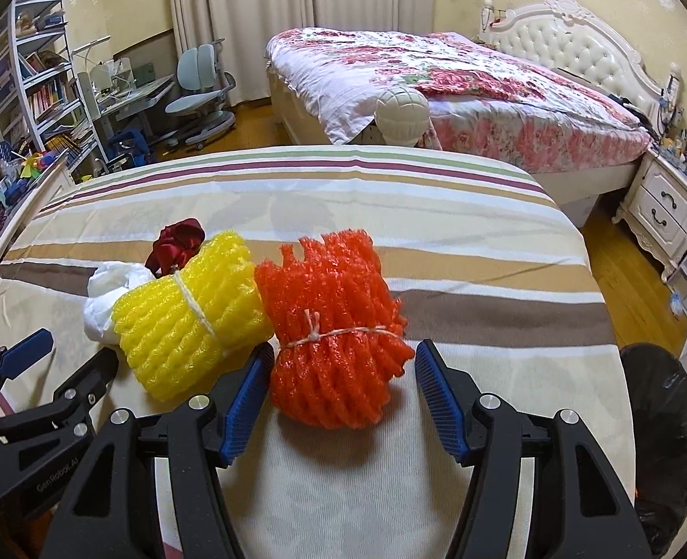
### Along the viewing direction, how far away is the spot at pixel (x=338, y=296)? Report lengths in inches. Return JSON.
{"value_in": 3.5}

### Along the viewing direction, how far away is the spot at pixel (x=472, y=435)? Report lengths in inches. Return JSON.
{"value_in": 2.5}

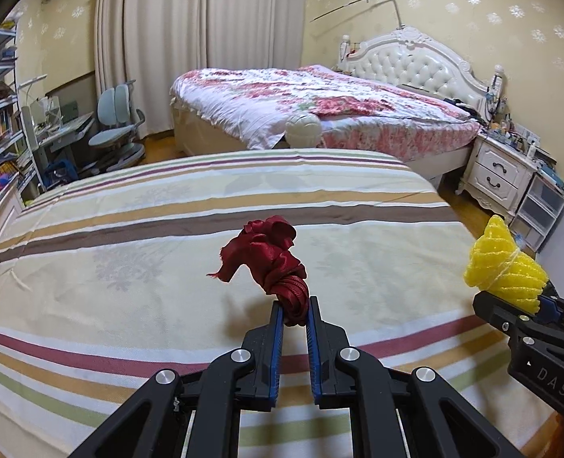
### Along the viewing direction, how far away is the striped table cloth at pixel (x=130, y=258)? Report lengths in inches. Return JSON.
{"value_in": 7.7}

### Along the viewing direction, how far away is the floral cover at pixel (x=311, y=97)? Report lengths in inches. Return JSON.
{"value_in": 29.3}

